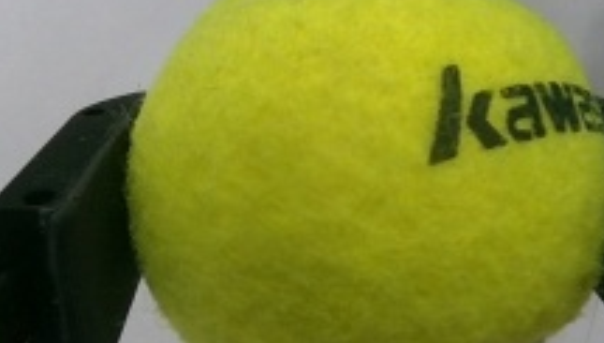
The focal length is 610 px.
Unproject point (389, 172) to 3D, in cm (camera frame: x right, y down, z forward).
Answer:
(1.0, 0.0, 6.7)

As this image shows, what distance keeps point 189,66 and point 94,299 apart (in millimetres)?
34

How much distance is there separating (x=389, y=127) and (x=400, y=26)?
0.01 m

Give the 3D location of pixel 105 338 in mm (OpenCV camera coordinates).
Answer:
(-28, 24, 86)

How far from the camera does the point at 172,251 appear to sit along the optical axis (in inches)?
3.06

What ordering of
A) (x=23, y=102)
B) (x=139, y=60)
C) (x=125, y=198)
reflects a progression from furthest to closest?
(x=139, y=60), (x=23, y=102), (x=125, y=198)

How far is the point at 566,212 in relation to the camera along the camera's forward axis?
0.07 m

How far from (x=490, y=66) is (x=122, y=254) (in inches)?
2.35

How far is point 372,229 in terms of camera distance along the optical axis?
67 mm

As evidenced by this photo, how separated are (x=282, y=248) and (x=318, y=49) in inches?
0.91

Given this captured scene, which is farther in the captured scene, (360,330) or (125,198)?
(125,198)

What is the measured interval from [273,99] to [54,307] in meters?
0.04

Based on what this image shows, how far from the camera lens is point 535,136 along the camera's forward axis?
71 millimetres

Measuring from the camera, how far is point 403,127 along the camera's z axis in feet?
0.22

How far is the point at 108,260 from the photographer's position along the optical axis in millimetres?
88

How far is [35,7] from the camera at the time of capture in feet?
0.86

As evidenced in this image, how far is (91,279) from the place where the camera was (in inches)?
3.22

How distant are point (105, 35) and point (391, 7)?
0.21 meters

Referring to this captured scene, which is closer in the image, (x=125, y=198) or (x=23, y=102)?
(x=125, y=198)

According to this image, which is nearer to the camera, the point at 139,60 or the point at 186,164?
the point at 186,164

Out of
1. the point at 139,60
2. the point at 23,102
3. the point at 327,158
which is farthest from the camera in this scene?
the point at 139,60

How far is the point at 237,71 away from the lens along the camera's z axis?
7.2cm

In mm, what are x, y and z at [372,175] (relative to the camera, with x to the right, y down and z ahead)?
(8, 1, 67)
